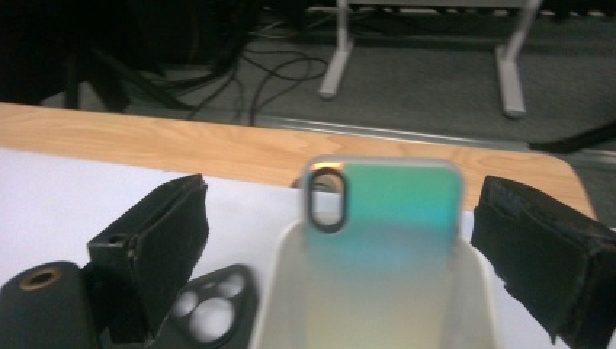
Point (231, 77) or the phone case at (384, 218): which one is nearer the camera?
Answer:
the phone case at (384, 218)
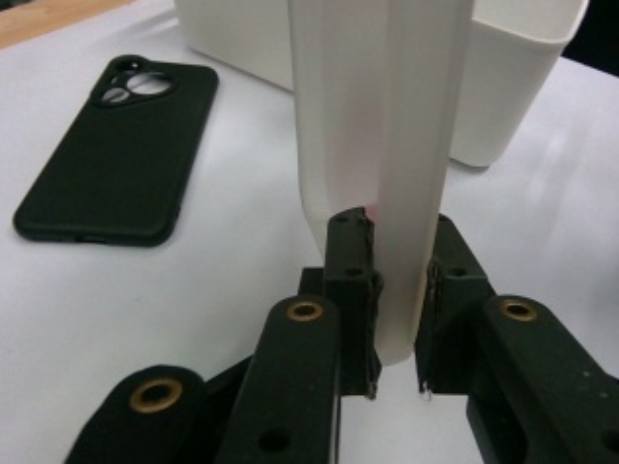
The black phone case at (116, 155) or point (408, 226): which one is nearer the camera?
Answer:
point (408, 226)
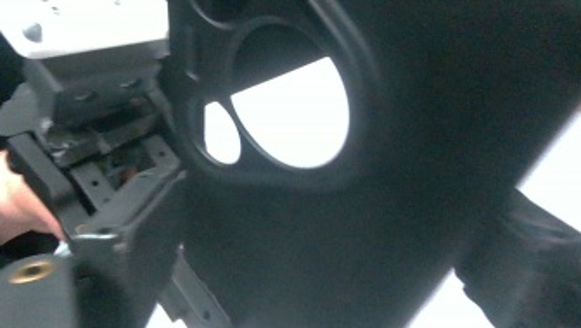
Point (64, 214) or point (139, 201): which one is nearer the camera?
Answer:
point (139, 201)
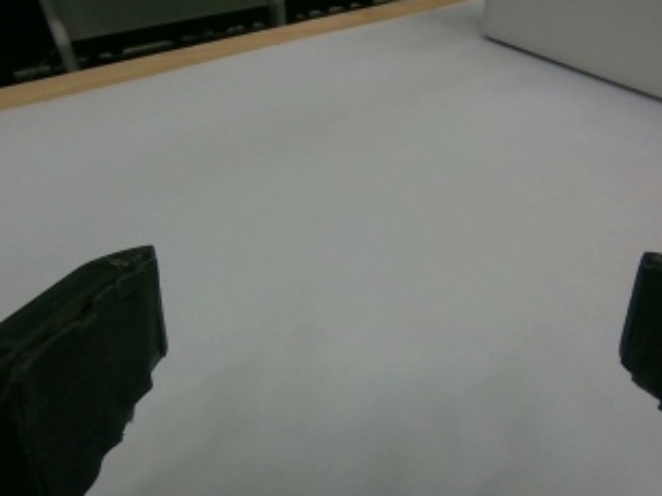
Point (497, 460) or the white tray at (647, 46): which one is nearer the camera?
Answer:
point (497, 460)
